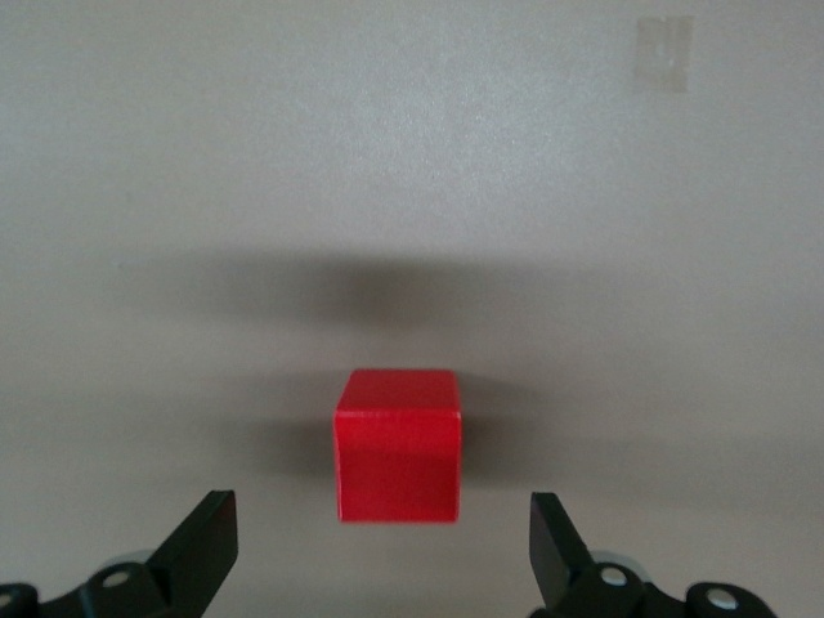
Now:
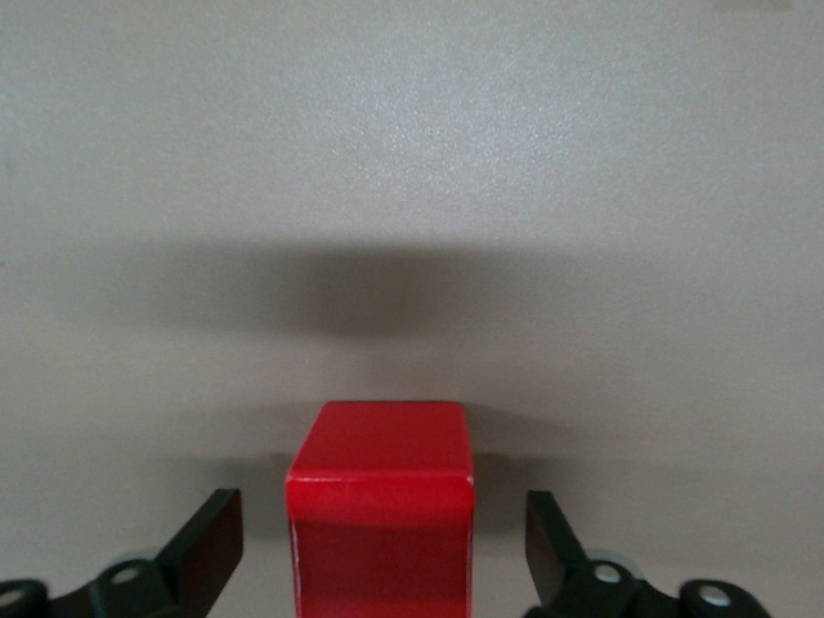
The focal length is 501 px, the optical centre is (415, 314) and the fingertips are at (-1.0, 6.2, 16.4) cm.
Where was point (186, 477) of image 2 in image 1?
[244, 430]
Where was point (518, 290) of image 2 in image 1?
[497, 288]
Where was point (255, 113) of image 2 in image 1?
[307, 159]
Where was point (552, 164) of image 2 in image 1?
[521, 197]
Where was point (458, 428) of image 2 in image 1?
[452, 385]
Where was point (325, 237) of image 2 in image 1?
[355, 249]
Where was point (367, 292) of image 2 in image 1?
[385, 290]
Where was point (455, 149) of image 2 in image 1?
[450, 186]
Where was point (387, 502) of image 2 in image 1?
[402, 432]
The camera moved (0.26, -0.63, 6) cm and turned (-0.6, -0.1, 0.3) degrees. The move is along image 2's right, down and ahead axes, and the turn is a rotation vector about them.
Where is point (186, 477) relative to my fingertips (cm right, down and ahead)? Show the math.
Same point in image 1: (244, 430)
Lens distortion: small
Without the rotation = (244, 430) rotated by (0.6, 0.1, -0.3) degrees = (246, 425)
Disparity in x = 246 − 186 = 60 px
Pixels from centre = 246 − 415 = -169 px
Depth = (focal length × move right − pixels from centre × move ahead) / disparity = (501 × 0.26 − (-169) × 6) / 60 = (130.26 − (-1014)) / 60 = 1144.26 / 60 = 19.1 cm
Right of the camera = (x − centre x) × depth / focal length = (186 − 415) × 19.1 / 501 = -8.7 cm
Down from the camera = (y − centre y) × depth / focal length = (477 − 314) × 19.1 / 501 = 6.2 cm
From the fingertips = (right, down, depth) − fingertips = (-8.7, 6.2, 19.1) − (-1.0, 6.2, 16.4) = (-7.7, 0.0, 2.7) cm
Between the fingers? no
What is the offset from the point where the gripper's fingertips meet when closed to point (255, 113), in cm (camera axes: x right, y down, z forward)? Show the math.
Same point in image 1: (307, 159)
Lens distortion: small
Without the rotation = (307, 159) rotated by (0.6, 0.1, -0.3) degrees = (307, 154)
Disparity in x = 307 − 255 = 52 px
Pixels from centre = 307 − 415 = -108 px
Depth = (focal length × move right − pixels from centre × move ahead) / disparity = (501 × 0.26 − (-108) × 6) / 52 = (130.26 − (-648)) / 52 = 778.26 / 52 = 15.0 cm
Right of the camera = (x − centre x) × depth / focal length = (255 − 415) × 15.0 / 501 = -4.8 cm
Down from the camera = (y − centre y) × depth / focal length = (113 − 314) × 15.0 / 501 = -6.0 cm
From the fingertips = (right, down, depth) − fingertips = (-4.8, -6.0, 15.0) − (-1.0, 6.2, 16.4) = (-3.8, -12.2, -1.4) cm
Between the fingers? no
